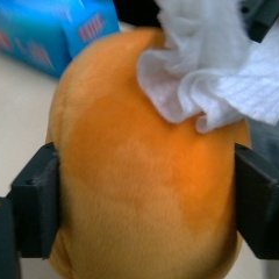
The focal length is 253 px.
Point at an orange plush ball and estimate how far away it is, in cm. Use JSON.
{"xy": [146, 168], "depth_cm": 7.3}
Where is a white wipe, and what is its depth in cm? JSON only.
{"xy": [228, 76], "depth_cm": 7.7}
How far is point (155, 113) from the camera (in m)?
0.08
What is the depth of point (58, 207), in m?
0.08
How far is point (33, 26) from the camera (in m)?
0.26
